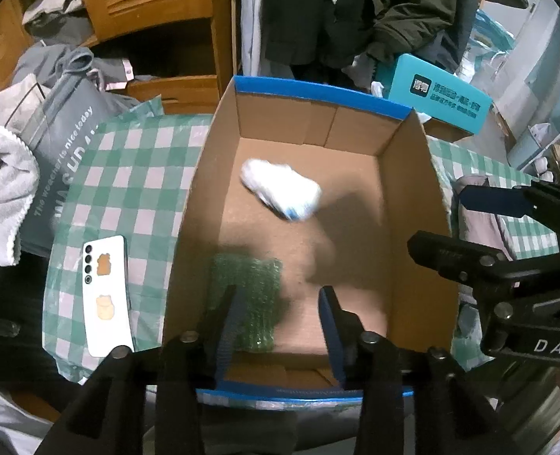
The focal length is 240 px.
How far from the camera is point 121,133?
0.324 m

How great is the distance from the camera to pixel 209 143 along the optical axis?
0.208 m

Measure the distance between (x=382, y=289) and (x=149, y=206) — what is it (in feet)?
1.071

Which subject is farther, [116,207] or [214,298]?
[116,207]

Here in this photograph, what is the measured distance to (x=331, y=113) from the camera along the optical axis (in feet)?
0.892

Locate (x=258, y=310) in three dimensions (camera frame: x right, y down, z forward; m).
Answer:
(-0.022, 0.088, 0.242)

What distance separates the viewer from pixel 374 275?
275 millimetres

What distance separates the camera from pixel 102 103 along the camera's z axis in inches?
13.39

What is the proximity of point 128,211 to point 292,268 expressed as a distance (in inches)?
9.46

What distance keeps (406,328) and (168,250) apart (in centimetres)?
29.8

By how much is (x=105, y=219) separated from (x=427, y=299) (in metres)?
0.417

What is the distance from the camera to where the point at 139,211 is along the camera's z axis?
0.961ft

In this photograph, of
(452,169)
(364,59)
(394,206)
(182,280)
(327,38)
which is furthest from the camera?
(364,59)

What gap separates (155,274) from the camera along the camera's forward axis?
26.7 cm

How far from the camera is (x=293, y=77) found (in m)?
0.699

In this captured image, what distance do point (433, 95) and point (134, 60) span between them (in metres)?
0.957

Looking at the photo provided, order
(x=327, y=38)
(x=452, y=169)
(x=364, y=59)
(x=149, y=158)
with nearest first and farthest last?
1. (x=149, y=158)
2. (x=452, y=169)
3. (x=327, y=38)
4. (x=364, y=59)

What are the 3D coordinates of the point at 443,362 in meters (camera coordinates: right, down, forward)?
(0.057, 0.047, 0.059)

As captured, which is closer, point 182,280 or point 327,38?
point 182,280

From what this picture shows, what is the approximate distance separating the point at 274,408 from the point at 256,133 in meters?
0.353

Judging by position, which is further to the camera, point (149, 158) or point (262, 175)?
point (149, 158)

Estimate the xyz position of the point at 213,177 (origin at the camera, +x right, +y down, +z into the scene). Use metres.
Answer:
(-0.068, -0.052, 0.234)

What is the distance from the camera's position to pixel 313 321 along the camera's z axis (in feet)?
0.825
